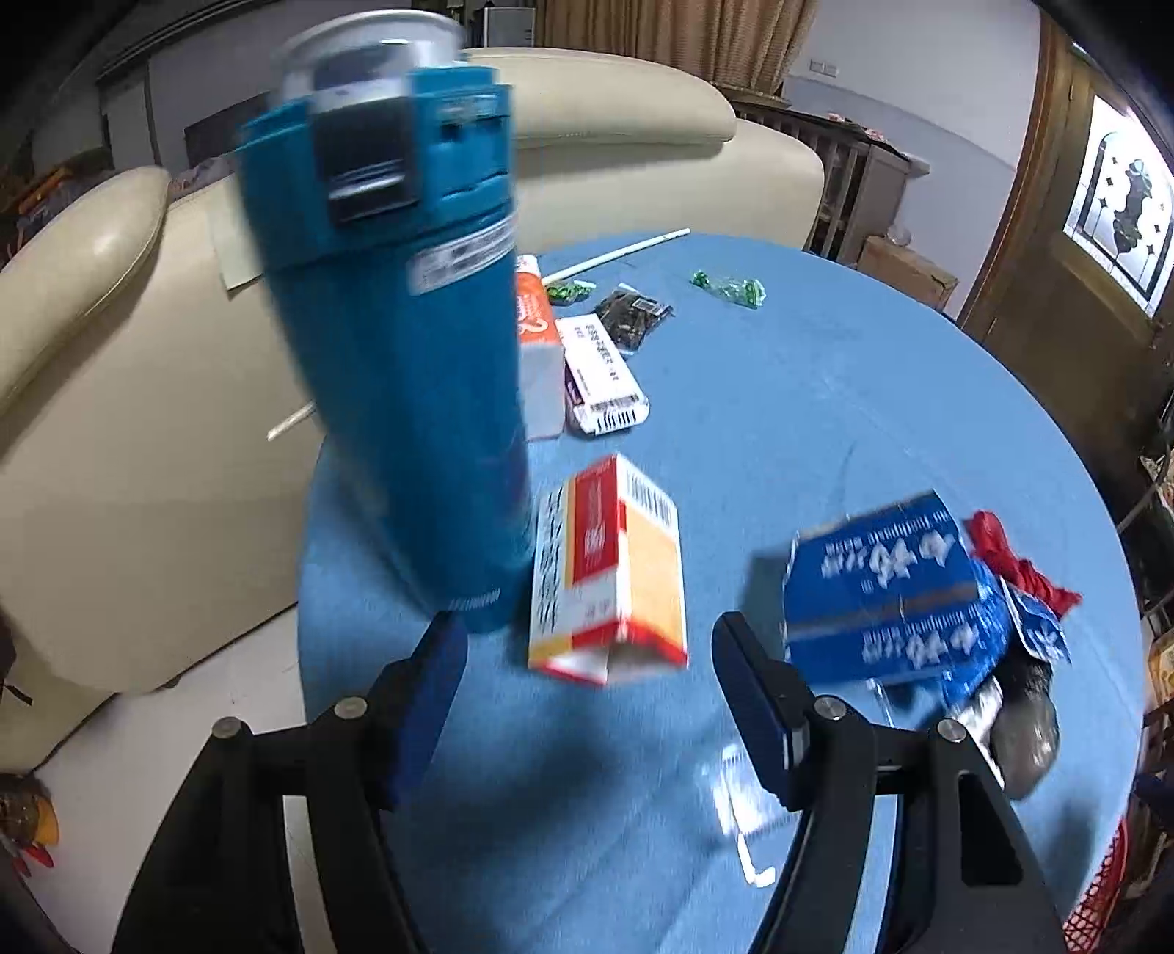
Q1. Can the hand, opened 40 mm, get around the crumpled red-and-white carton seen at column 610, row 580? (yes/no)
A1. no

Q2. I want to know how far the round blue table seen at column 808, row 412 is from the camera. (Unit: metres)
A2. around 0.313 m

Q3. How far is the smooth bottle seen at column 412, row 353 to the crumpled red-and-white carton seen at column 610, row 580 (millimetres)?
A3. around 97 mm

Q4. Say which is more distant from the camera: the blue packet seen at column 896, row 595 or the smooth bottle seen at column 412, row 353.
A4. the blue packet

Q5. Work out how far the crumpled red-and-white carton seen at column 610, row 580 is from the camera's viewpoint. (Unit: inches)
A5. around 5.9 in

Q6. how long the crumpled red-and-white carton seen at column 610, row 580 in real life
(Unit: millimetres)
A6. around 97 mm

